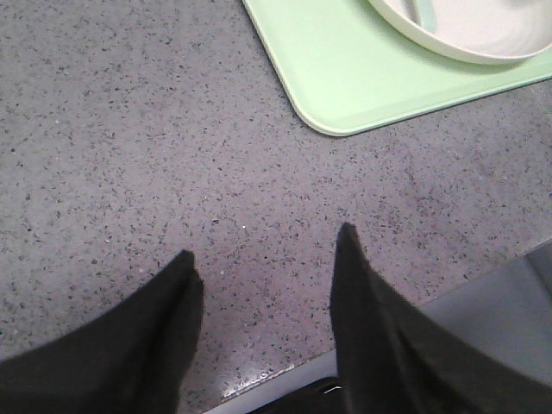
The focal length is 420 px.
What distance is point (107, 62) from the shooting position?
11.71 inches

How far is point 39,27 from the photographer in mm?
296

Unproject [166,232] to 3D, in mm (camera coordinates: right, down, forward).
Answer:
(-68, 27, 259)

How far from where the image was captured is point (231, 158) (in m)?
0.290

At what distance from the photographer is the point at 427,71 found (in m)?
0.361

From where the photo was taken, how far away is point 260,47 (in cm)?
33.3

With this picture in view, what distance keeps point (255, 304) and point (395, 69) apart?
22.5 cm

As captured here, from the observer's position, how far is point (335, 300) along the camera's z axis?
0.126 m

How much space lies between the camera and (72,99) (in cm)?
28.0

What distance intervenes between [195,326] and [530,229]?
0.298 meters

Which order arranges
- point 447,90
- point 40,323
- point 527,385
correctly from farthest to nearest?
point 447,90
point 40,323
point 527,385

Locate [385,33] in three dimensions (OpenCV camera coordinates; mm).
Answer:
(94, -134, 368)

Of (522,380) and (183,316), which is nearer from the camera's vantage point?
(522,380)

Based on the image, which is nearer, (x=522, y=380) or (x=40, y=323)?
(x=522, y=380)

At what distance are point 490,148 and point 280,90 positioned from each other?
6.98 inches

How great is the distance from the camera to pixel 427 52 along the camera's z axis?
0.370m

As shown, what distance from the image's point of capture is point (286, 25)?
347mm

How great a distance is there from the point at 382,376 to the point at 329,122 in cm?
24.6

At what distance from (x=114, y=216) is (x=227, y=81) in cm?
12.8

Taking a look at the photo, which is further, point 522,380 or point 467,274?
point 467,274

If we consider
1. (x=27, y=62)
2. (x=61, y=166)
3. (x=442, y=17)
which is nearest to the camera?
(x=61, y=166)

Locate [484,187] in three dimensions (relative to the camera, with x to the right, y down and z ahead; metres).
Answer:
(0.160, 0.000, 0.329)
